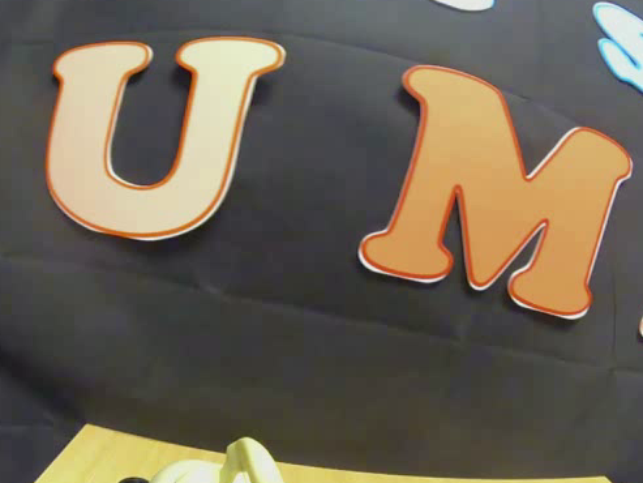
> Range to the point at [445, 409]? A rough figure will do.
around 622 mm
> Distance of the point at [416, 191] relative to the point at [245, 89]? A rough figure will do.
around 261 mm
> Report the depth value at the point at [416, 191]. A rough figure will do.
around 541 mm
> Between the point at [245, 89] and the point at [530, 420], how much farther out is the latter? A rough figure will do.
around 151 mm
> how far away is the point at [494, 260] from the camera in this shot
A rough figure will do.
around 563 mm
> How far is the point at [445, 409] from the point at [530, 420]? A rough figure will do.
around 196 mm
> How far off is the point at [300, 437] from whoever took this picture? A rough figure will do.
around 610 mm
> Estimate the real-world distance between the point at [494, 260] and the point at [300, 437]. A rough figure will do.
around 443 mm
